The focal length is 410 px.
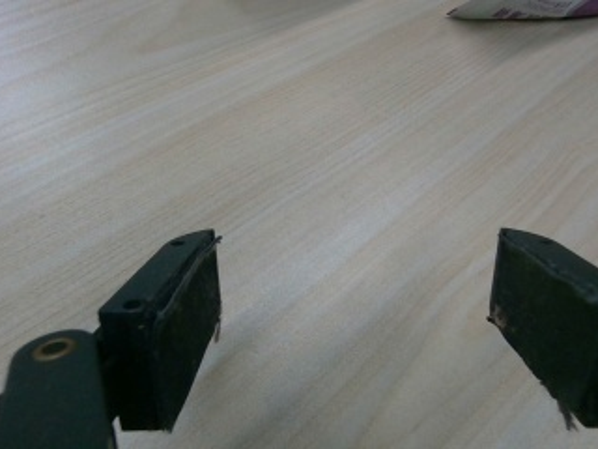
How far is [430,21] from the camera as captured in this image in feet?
0.714

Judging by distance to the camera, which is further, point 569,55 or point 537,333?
point 569,55

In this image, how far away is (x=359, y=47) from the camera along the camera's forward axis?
0.199 m

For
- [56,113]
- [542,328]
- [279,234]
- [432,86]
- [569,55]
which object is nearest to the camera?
[542,328]

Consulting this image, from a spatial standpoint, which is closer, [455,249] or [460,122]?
[455,249]

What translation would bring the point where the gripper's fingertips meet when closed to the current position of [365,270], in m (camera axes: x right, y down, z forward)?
(0.005, 0.008, 0.021)

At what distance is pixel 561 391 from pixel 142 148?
14.8 centimetres

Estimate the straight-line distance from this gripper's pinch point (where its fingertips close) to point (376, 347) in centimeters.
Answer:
3.0

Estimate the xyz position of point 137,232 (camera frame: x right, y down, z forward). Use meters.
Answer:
(-0.052, 0.003, 0.136)

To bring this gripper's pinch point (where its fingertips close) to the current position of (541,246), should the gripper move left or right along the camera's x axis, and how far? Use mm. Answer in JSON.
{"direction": "right", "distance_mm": 34}

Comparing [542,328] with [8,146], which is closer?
[542,328]

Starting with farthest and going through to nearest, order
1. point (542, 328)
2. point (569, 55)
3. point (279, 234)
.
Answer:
point (569, 55), point (279, 234), point (542, 328)

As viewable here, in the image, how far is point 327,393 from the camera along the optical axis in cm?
11.2

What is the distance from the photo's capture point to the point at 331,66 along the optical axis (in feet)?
0.623

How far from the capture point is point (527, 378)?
117 mm

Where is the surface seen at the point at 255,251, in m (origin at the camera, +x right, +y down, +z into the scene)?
(-0.014, 0.009, 0.135)

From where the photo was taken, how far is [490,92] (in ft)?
0.618

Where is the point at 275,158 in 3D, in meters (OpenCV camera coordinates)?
(-0.009, -0.025, 0.157)

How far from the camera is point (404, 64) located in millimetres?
195

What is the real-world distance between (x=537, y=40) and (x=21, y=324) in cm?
26.7

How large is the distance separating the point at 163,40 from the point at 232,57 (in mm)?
33

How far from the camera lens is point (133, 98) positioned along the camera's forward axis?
0.169 meters

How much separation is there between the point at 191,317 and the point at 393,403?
64mm

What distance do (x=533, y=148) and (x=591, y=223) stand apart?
40 millimetres

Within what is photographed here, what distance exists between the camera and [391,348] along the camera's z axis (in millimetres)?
119

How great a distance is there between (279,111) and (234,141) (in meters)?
0.025

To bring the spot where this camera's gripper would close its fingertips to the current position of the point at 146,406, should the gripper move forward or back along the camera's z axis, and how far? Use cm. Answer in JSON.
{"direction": "back", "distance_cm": 4.4}
